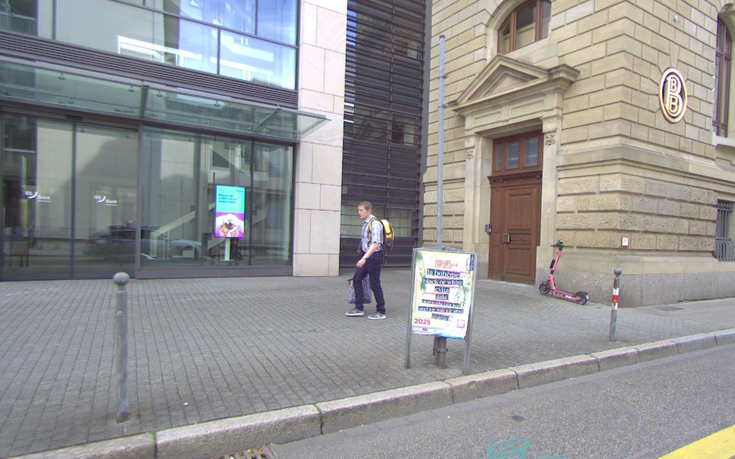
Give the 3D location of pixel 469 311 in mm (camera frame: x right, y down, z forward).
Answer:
(1762, 1352, 7285)

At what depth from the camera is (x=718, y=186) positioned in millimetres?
11427

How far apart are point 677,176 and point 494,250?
4.71 meters

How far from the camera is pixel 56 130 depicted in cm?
2327

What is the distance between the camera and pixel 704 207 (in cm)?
1097

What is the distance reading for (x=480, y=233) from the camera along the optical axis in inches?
484

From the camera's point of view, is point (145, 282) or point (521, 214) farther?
point (521, 214)

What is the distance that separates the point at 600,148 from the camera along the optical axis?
361 inches

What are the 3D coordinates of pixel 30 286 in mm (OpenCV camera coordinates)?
(-5973, 971, 7613)

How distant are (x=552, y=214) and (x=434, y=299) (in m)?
6.82

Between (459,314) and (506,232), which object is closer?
(459,314)

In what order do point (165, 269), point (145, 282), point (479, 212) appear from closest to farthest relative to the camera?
point (145, 282) → point (165, 269) → point (479, 212)

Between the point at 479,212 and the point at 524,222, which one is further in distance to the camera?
the point at 479,212

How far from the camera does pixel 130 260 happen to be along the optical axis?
31.4 ft

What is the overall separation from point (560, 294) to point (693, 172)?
4.90m

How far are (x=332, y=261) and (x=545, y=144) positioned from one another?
6062 mm

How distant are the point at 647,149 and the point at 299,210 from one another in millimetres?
8202

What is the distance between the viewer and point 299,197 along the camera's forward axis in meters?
11.0

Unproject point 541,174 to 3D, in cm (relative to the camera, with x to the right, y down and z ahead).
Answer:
(422, -127, 1031)

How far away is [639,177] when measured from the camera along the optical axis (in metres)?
9.36

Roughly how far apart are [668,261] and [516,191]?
3867 mm

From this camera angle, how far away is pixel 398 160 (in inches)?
544

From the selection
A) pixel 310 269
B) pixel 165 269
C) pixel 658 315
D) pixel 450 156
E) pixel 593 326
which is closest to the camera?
pixel 593 326
